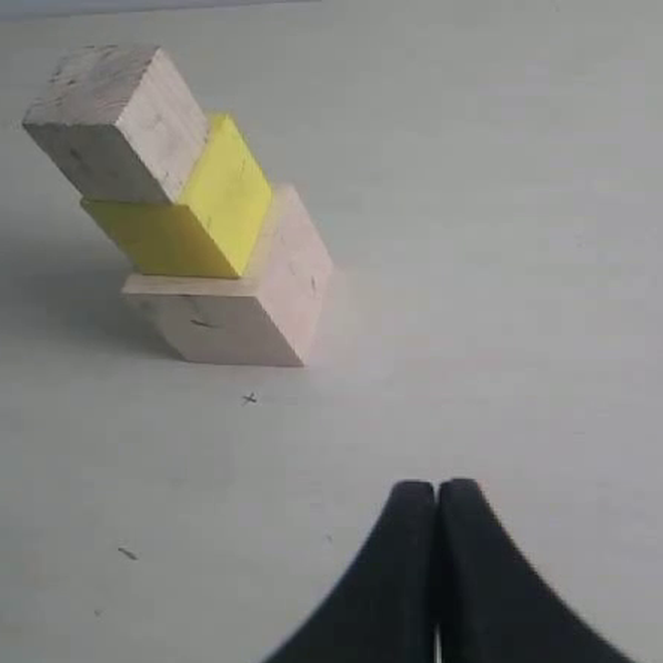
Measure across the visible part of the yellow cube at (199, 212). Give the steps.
Real span ≈ 8.2 cm
Endpoints: (131, 257), (262, 172)
Span in pixels = √((262 − 131)² + (257 − 172)²) = 156 px
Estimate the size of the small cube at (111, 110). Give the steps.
Real span ≈ 7.6 cm
Endpoints: (65, 57), (180, 189)
Span in pixels = √((180 − 65)² + (189 − 57)²) = 175 px
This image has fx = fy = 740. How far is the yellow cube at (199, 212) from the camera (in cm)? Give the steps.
Depth = focal length × real span / span in pixels = 740 × 8.2 / 156 = 38.9 cm
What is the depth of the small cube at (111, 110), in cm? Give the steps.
Depth = focal length × real span / span in pixels = 740 × 7.6 / 175 = 32.1 cm
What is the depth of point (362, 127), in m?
0.556
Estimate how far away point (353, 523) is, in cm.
39.1
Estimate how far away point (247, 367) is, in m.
0.458
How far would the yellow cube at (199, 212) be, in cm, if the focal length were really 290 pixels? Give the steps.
Depth = focal length × real span / span in pixels = 290 × 8.2 / 156 = 15.2 cm
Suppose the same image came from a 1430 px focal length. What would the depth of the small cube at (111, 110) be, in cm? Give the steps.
Depth = focal length × real span / span in pixels = 1430 × 7.6 / 175 = 62.1 cm
